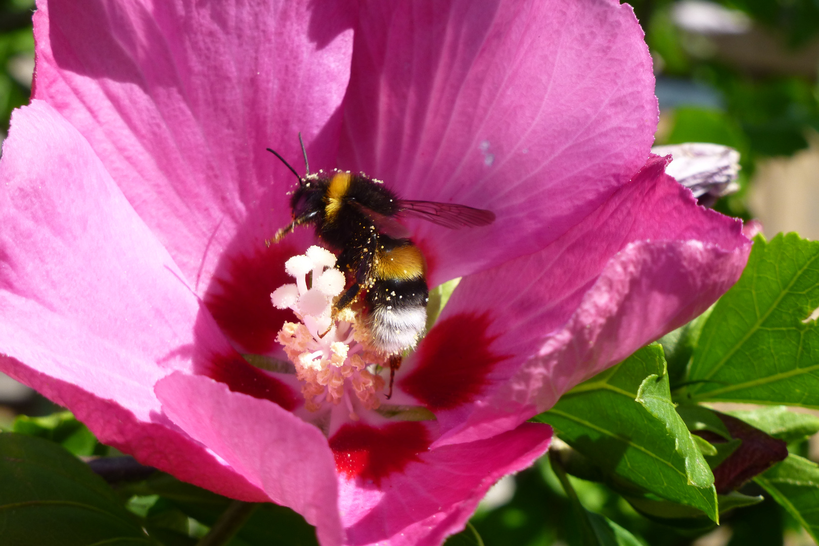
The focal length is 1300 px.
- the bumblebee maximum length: 0.026 meters
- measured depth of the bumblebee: 0.148 meters
